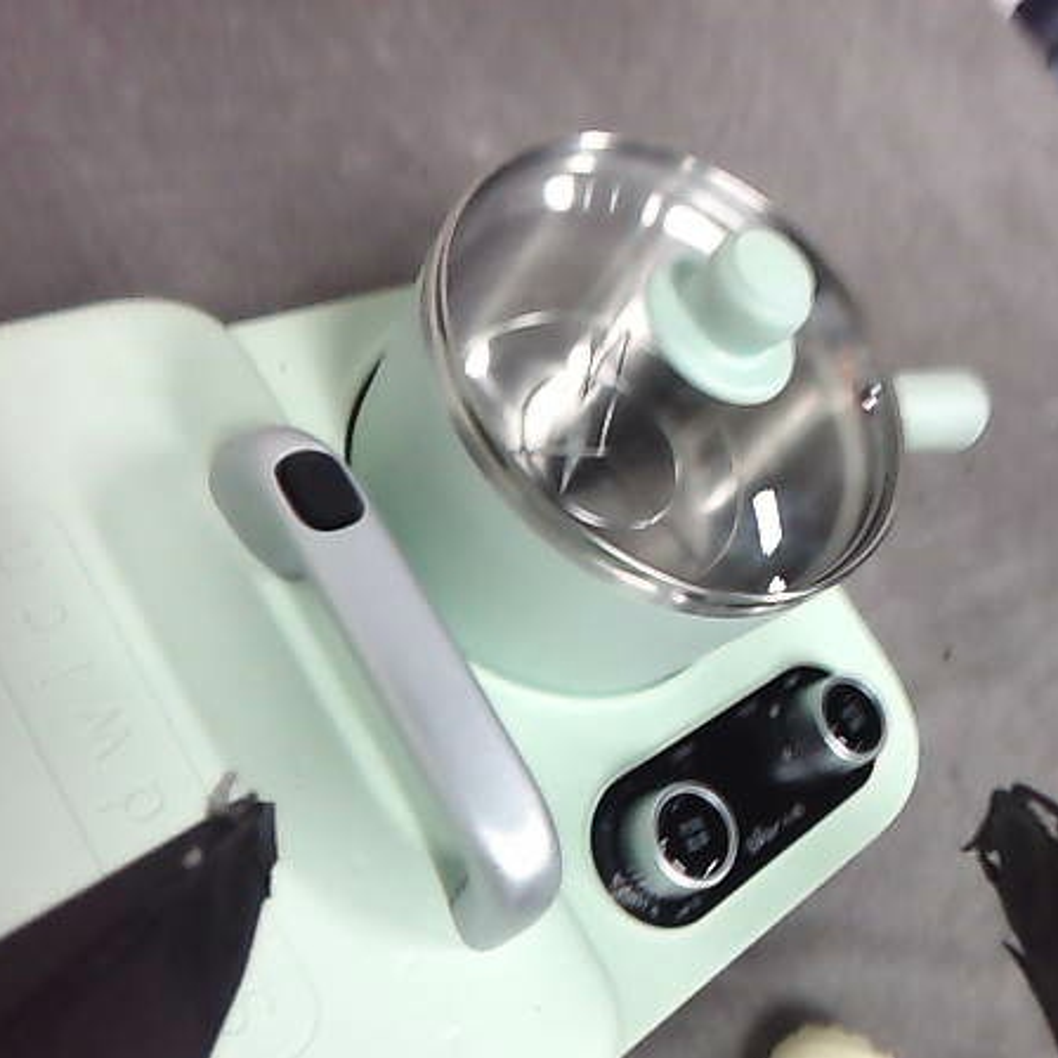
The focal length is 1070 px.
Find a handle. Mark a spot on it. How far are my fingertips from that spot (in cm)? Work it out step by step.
Where the fingertips would meet: pixel (642, 825), depth ~ 12.3 cm
Handle: pixel (294, 501), depth ~ 26.1 cm
Ahead = object depth - fingertip depth = 26.1 - 12.3 = 13.8 cm
Right of the fingertips ~ -8.4 cm
Down from the fingertips ~ -4.6 cm
Straight-line distance = sqrt(ahead**2 + right**2 + down**2) = sqrt(13.8**2 + (-8.4)**2 + (-4.6)**2) = 16.8 cm
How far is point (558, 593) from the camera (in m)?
0.294
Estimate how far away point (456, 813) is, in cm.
25.3
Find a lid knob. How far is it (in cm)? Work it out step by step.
Location: (728, 308)
Opposite edges: (665, 356), (813, 288)
Apparent span = sqrt((813 - 665)**2 + (356 - 288)**2) = 163 px
Physical span ~ 4.3 cm
Depth = focal length * physical span / apparent span = 1070 * 4.3 / 163 = 28.2 cm
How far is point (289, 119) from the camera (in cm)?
47.0
